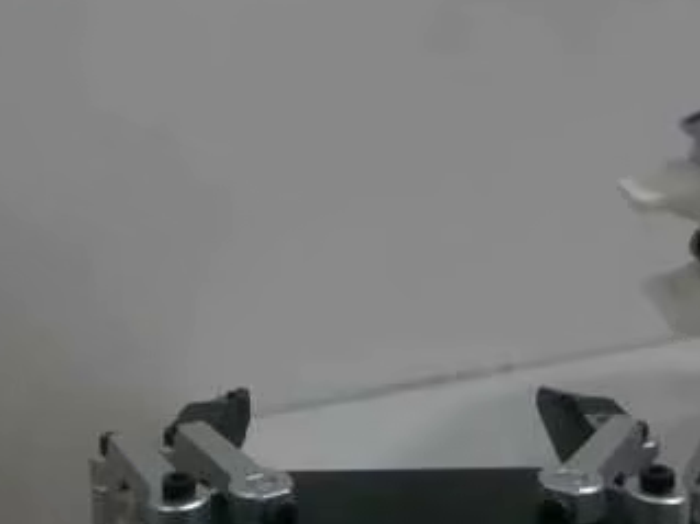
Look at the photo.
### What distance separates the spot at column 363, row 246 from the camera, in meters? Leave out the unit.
0.678

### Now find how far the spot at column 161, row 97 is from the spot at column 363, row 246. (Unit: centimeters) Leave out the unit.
23.2

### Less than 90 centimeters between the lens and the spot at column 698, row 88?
Yes.

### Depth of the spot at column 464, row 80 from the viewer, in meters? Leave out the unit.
0.633

